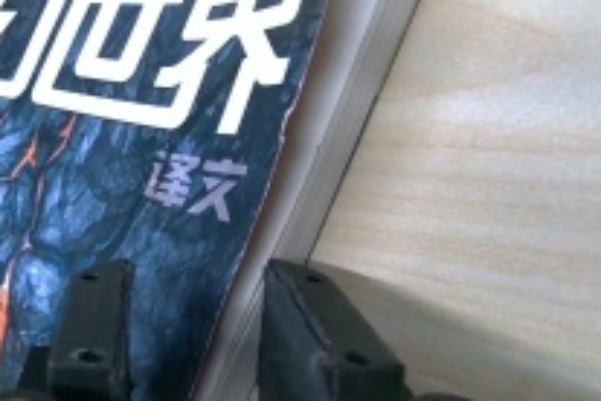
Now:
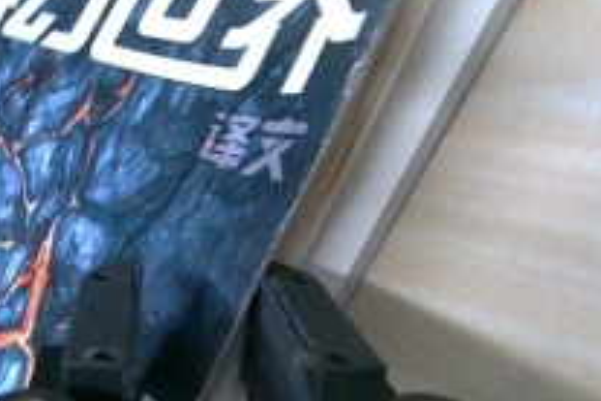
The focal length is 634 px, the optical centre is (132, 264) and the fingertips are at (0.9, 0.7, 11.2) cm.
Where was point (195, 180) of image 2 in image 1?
[143, 219]
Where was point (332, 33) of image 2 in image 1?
[259, 75]
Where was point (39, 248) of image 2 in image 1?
out of view
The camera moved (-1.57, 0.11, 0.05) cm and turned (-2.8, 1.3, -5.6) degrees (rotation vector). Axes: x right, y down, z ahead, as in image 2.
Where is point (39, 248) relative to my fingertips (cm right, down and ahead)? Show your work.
In image 1: out of view, so can't triangulate
Depth ≈ 14.7 cm
Right of the camera = (x - centre x) × depth / focal length = (39 - 132) × 14.7 / 634 = -2.2 cm
Down from the camera = (y - centre y) × depth / focal length = (248 - 264) × 14.7 / 634 = -0.4 cm
Offset = (right, down, depth) - fingertips = (-2.2, -0.4, 14.7) - (0.9, 0.7, 11.2) = (-3.1, -1.1, 3.5) cm
Between the fingers? no
